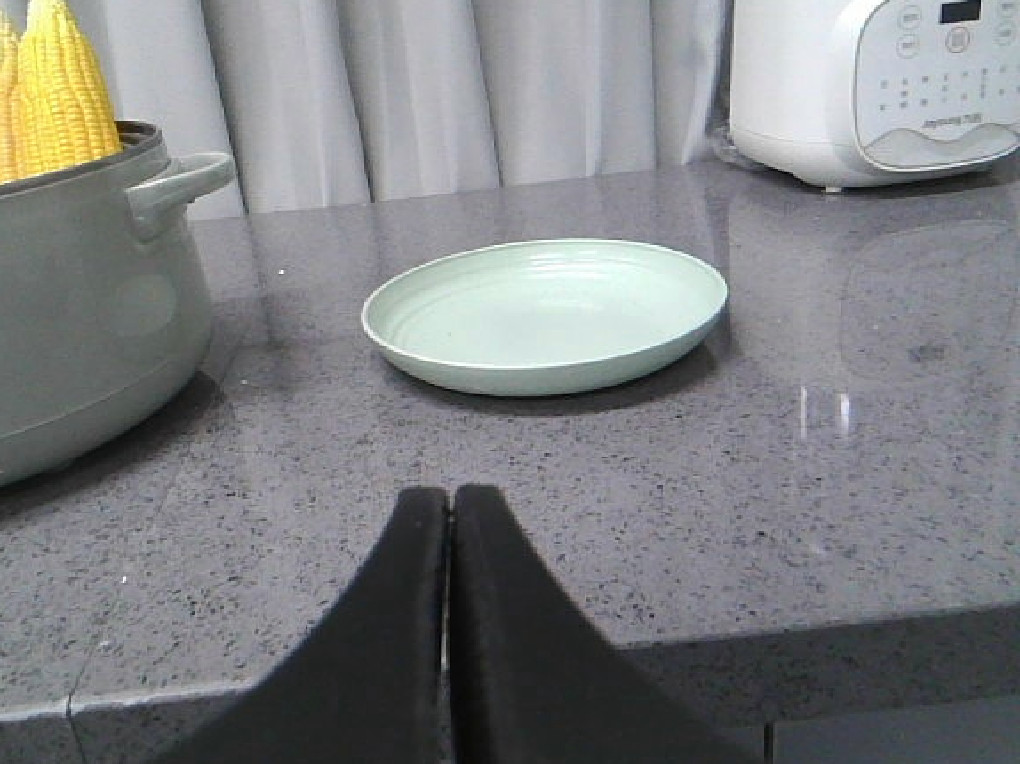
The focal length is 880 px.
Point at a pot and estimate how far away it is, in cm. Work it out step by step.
Location: (47, 304)
Edge pixels: (1, 185), (97, 445)
Apparent size = √((97 - 1)² + (445 - 185)²) = 277 px
True size ≈ 12.1 cm
Depth = focal length · true size / apparent size = 880 · 12.1 / 277 = 38.4 cm
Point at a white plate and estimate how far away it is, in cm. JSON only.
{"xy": [532, 318], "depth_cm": 51.4}
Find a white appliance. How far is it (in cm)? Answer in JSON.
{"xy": [875, 39], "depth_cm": 63.0}
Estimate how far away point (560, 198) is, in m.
0.806
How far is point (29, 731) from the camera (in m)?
0.277
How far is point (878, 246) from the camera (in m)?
0.586
